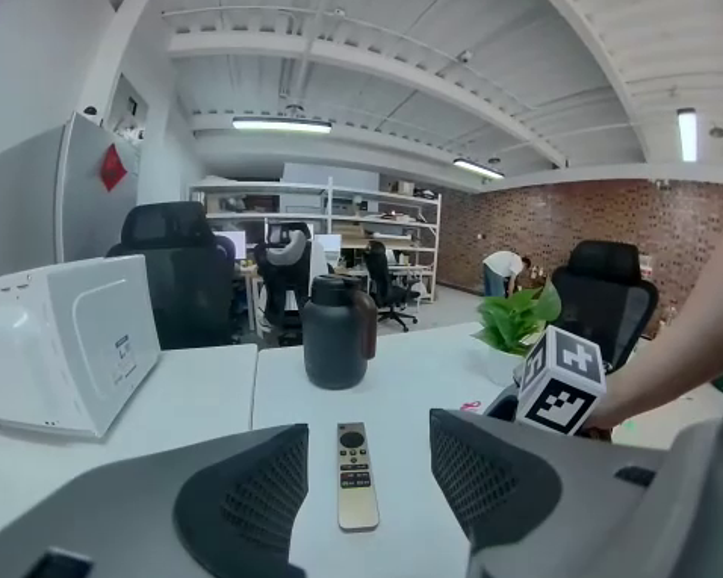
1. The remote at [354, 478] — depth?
Roughly 22 centimetres.
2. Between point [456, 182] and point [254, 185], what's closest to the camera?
Point [254, 185].
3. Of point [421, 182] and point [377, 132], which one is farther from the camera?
Point [421, 182].
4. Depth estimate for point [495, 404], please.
Roughly 28 centimetres.
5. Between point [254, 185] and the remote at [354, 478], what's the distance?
Roughly 327 centimetres.
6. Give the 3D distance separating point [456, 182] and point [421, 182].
Roughly 76 centimetres.
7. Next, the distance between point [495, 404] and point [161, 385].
Roughly 61 centimetres.
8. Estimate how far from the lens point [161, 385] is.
Roughly 36 centimetres.
